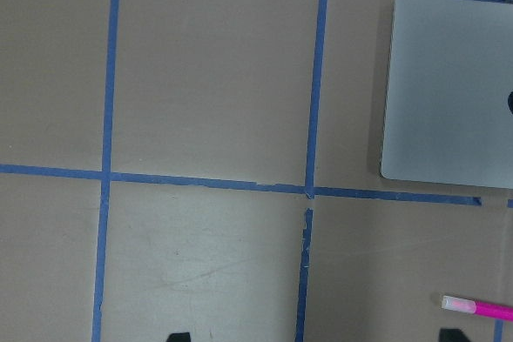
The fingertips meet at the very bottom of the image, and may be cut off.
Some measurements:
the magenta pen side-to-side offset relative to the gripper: Right 224 mm
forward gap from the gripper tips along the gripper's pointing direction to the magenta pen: 305 mm
